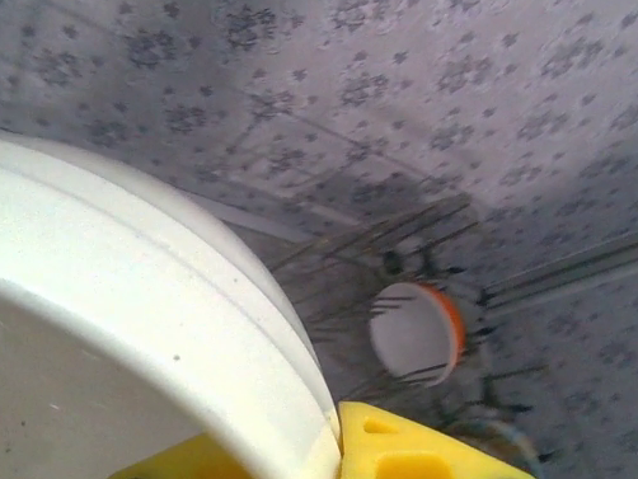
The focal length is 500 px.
**So how far away from us is the white bowl at (x=92, y=268) in this picture?**
approx. 2.2 in

**What's farther from the viewpoint: the spot at (x=322, y=397) or the spot at (x=484, y=451)?**
the spot at (x=484, y=451)

**Relative to the camera, is the spot at (x=575, y=327) nearer than the spot at (x=581, y=195)? True or false?**
false

**Range to the spot at (x=317, y=170)?**
approx. 22.0 in

**Has the spot at (x=273, y=114) got more than 41 in of space between it and the camera? True or false?**
false

